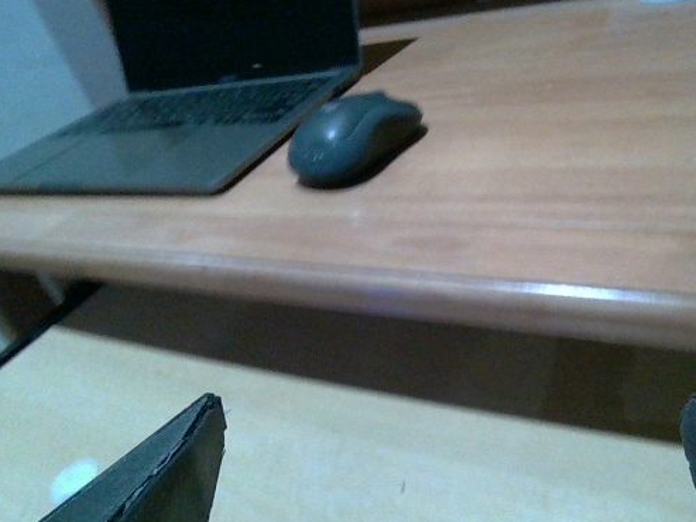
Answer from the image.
Robot self-check: advance 0.2 metres in gripper direction; still short of the computer mouse? Answer in JSON.
Answer: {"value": true}
State the lateral offset of the computer mouse with respect to the gripper tips. Answer in m. Answer in JSON. Positive means left.
Answer: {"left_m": 0.040}
